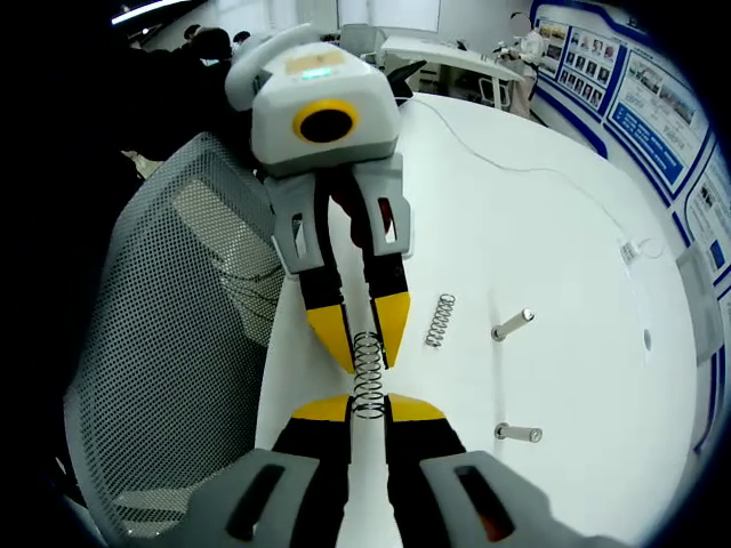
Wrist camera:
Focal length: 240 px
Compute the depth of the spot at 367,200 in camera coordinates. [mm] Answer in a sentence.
The spot at 367,200 appears at a camera distance of 133 millimetres.

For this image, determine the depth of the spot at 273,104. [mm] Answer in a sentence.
From the viewpoint of this photo, the spot at 273,104 is 70 millimetres away.

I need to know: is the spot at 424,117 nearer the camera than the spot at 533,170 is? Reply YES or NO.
NO

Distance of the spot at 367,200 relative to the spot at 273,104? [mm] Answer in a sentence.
The distance of the spot at 273,104 from the spot at 367,200 is about 76 millimetres.

